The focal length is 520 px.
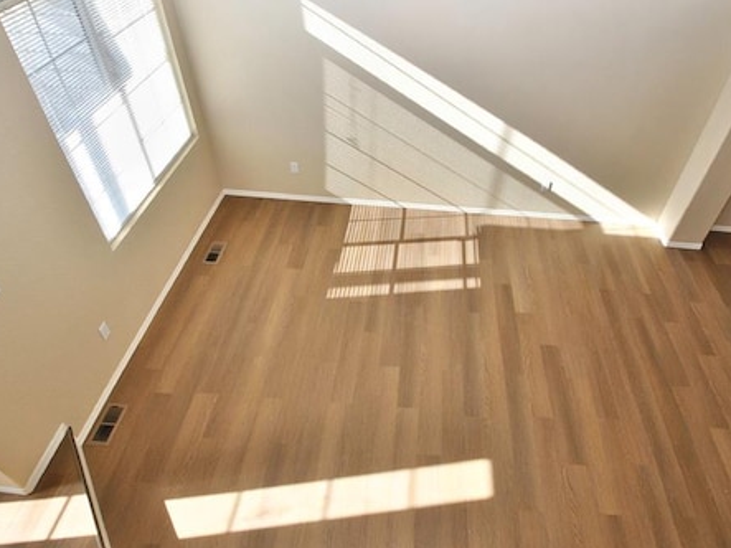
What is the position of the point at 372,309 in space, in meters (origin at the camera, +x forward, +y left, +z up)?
(4.24, -0.07, -0.28)

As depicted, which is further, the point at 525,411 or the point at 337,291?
the point at 337,291

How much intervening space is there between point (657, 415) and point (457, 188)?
8.52ft

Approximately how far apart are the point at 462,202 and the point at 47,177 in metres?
3.40

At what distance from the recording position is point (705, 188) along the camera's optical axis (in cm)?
413

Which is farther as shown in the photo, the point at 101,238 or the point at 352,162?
the point at 352,162

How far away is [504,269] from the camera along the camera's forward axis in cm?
452

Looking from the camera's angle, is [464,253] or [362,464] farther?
[464,253]

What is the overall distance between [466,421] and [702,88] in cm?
326

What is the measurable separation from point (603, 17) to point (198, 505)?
14.1ft

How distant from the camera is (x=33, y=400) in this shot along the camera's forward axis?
3.13 meters

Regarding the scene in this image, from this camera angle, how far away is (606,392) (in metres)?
3.59

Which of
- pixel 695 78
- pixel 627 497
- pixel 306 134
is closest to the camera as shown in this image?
pixel 627 497

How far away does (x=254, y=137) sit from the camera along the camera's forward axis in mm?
4917

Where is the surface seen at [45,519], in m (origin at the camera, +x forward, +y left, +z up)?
(3.11, 1.75, -1.34)

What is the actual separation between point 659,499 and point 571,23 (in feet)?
11.0

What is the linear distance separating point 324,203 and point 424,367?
7.28 feet

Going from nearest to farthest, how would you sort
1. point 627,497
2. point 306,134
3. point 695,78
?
1. point 627,497
2. point 695,78
3. point 306,134

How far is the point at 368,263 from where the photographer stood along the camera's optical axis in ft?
15.3

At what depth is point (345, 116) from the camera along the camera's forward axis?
458 cm

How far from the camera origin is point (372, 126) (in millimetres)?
4603

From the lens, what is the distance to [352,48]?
164 inches

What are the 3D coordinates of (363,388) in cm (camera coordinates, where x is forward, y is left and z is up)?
(371, 0, -80)
